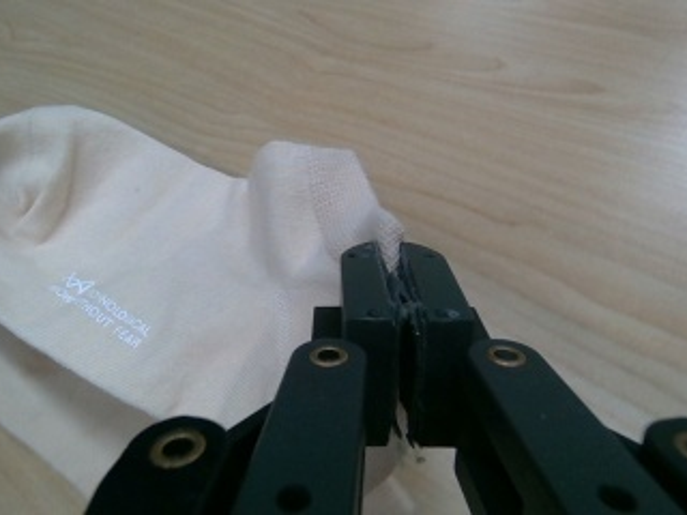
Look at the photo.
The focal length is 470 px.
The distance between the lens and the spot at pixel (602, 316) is 0.16 metres.
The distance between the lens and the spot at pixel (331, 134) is 0.23 metres.
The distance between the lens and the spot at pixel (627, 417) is 0.14 metres.
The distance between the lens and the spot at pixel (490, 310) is 0.17 metres.
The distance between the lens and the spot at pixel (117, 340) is 0.12 metres.
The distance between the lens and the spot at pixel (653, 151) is 0.20 metres.
